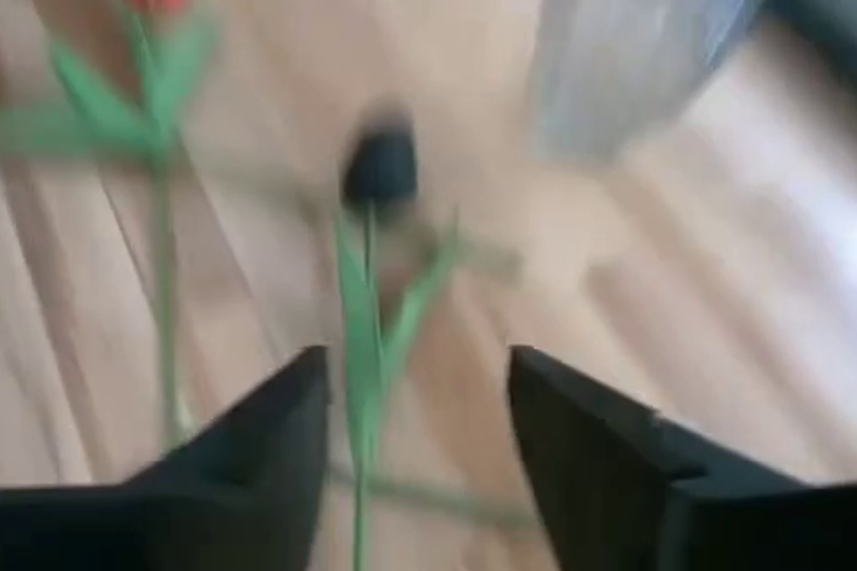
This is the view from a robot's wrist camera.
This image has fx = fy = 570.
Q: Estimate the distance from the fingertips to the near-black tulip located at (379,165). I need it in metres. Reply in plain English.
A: The straight-line distance between the gripper tips and the near-black tulip located at (379,165) is 0.165 meters.
